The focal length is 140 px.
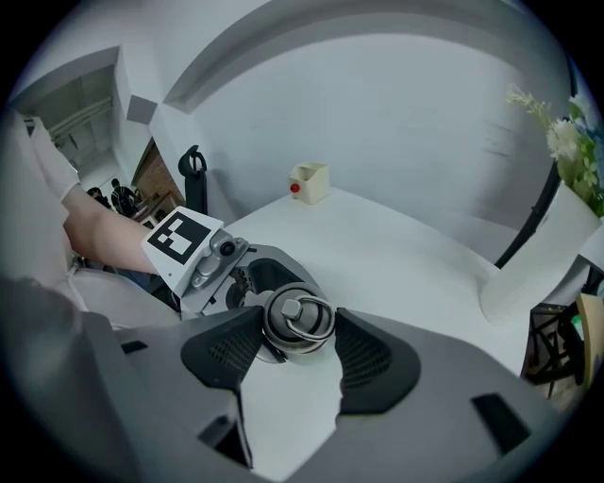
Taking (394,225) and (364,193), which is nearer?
(394,225)

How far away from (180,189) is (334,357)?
1656 mm

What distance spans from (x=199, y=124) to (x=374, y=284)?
1357 mm

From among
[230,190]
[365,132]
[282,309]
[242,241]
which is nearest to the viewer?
[282,309]

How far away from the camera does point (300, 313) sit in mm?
94

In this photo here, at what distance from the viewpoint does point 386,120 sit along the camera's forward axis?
1.289 ft

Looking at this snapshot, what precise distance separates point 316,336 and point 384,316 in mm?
173

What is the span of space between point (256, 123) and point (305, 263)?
2.500 ft

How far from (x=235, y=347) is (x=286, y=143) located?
2.533ft

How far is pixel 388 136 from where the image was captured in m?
0.43

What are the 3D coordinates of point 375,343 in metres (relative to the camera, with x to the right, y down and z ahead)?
(0.033, 0.047, 0.052)

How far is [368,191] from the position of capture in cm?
61.5

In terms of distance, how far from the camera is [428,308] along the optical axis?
0.18 metres

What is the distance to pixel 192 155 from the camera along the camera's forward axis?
641mm

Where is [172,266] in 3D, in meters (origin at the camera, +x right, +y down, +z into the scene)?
(-0.125, 0.026, 0.108)

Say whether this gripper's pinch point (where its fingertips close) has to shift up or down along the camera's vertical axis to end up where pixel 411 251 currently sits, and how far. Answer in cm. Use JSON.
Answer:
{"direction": "up", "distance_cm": 2.7}

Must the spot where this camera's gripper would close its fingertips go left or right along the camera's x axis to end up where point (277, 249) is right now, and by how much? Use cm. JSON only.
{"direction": "left", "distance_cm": 2.6}

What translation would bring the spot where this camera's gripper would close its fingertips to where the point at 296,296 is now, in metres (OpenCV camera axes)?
(0.003, -0.009, -0.002)

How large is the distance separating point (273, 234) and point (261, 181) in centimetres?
60.0

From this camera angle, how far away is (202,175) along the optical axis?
595 millimetres

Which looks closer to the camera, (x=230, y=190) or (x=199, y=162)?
(x=199, y=162)

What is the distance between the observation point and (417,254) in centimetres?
25.7

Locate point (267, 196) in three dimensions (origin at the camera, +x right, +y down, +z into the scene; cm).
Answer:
(-23.1, -28.4, 91.3)

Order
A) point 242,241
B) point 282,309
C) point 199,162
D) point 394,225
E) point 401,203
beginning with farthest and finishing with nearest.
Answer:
1. point 199,162
2. point 401,203
3. point 394,225
4. point 242,241
5. point 282,309

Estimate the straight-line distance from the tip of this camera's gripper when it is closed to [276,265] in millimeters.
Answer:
75

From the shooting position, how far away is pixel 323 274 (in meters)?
0.28

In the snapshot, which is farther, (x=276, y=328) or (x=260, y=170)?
(x=260, y=170)
